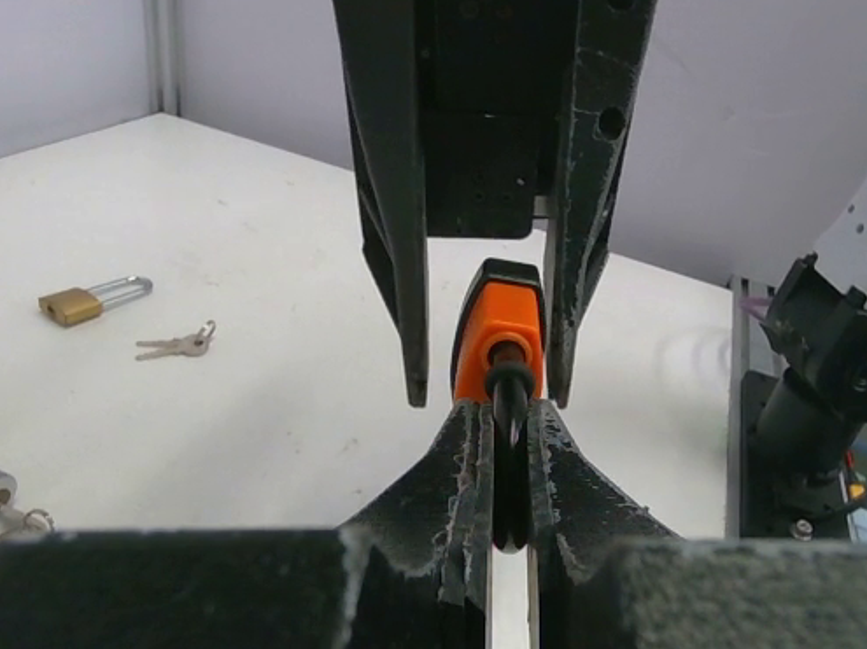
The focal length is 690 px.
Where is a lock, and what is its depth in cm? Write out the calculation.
Pixel: (69, 308)
Edge pixels: (47, 313), (151, 285)
Size in pixels = √((151 - 47)² + (313 - 285)²) = 108 px
Physical size ≈ 7.1 cm
Depth = focal length · physical size / size in pixels = 690 · 7.1 / 108 = 45.4 cm
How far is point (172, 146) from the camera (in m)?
0.743
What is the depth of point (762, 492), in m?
0.457
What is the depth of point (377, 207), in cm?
20.7
